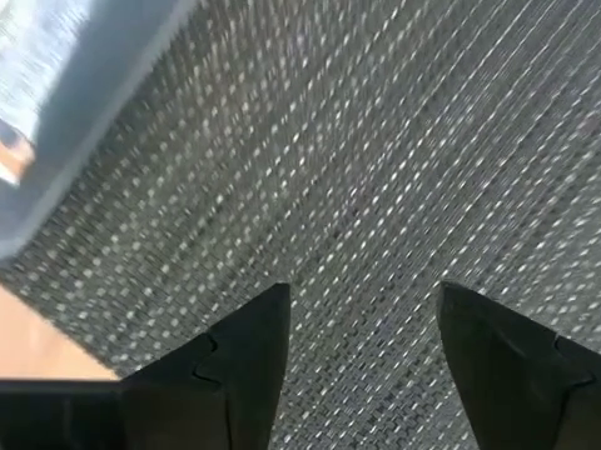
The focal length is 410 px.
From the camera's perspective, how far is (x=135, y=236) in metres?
0.148

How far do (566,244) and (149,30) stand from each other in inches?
6.88

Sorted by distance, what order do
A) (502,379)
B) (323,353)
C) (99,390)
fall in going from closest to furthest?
(99,390), (502,379), (323,353)

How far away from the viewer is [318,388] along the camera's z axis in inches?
5.79

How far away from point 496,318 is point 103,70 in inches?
5.87

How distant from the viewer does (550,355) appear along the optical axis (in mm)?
63

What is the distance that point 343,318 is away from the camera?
14.8 centimetres

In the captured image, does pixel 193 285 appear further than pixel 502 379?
Yes

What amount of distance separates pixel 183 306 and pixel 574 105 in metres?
0.165

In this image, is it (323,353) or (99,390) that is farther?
(323,353)

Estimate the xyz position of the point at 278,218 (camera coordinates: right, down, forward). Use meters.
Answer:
(-0.008, -0.003, 0.149)

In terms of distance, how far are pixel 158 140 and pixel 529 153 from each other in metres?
0.138

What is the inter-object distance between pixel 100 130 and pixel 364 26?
10.5cm

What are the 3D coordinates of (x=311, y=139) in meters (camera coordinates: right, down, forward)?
(0.004, -0.032, 0.150)

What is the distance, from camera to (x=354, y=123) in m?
0.150

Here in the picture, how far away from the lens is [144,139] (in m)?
0.149

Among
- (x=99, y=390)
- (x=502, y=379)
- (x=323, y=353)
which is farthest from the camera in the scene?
(x=323, y=353)

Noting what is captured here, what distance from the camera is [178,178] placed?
14.9cm

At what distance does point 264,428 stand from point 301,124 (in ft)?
0.342

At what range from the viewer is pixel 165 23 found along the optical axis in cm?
15.1

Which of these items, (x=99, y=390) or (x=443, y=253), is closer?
(x=99, y=390)

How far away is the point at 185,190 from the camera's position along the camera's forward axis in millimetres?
149

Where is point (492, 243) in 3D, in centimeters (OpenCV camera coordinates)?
(7.2, 0.7, 14.9)
